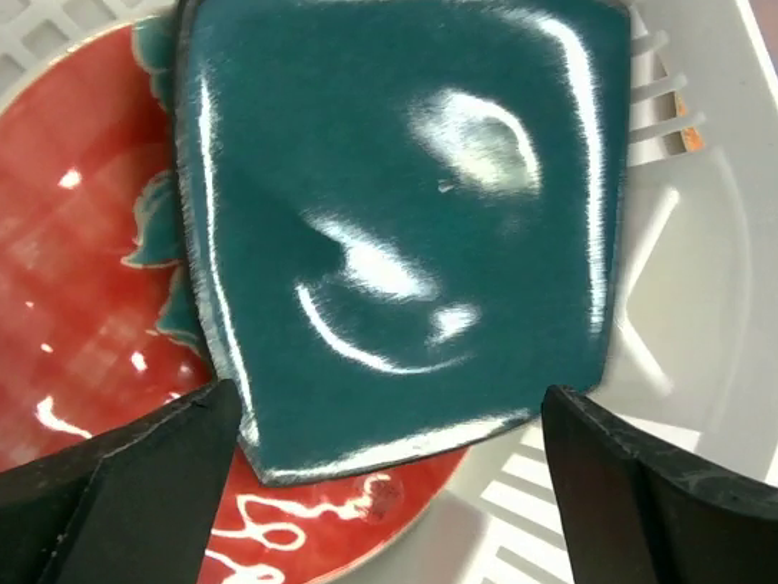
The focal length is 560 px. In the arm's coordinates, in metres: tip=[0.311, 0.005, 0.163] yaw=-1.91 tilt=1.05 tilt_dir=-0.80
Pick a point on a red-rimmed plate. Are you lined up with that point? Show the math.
Red-rimmed plate: pixel (60, 313)
Going straight down, the gripper lands at: (274, 379)
Error right in the image ~ -0.067 m
Error up in the image ~ 0.023 m
Image right, in the arm's axes = (cos(yaw), sin(yaw)) = (cos(-1.91), sin(-1.91)) = (-0.333, -0.943)
Image up, in the arm's axes = (-sin(yaw), cos(yaw)) = (0.943, -0.333)
Move = error right * image right + error up * image up = -0.067 * (-0.333, -0.943) + 0.023 * (0.943, -0.333) = (0.044, 0.056) m
New position = tip + move = (0.311, 0.005) + (0.044, 0.056) = (0.355, 0.061) m
Distance to move = sqrt(0.044**2 + 0.056**2) = 0.071 m
Lined up (within 0.02 m)? 0.071 >= 0.02, so no
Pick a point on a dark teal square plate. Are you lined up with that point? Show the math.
Dark teal square plate: pixel (406, 214)
Going straight down, the gripper lands at: (274, 379)
Error right in the image ~ 0.043 m
Error up in the image ~ 0.063 m
Image right, in the arm's axes = (cos(yaw), sin(yaw)) = (cos(-1.91), sin(-1.91)) = (-0.333, -0.943)
Image up, in the arm's axes = (-sin(yaw), cos(yaw)) = (0.943, -0.333)
Move = error right * image right + error up * image up = 0.043 * (-0.333, -0.943) + 0.063 * (0.943, -0.333) = (0.045, -0.062) m
New position = tip + move = (0.311, 0.005) + (0.045, -0.062) = (0.356, -0.057) m
Distance to move = sqrt(0.045**2 + (-0.062)**2) = 0.077 m
Lined up (within 0.02 m)? 0.077 >= 0.02, so no
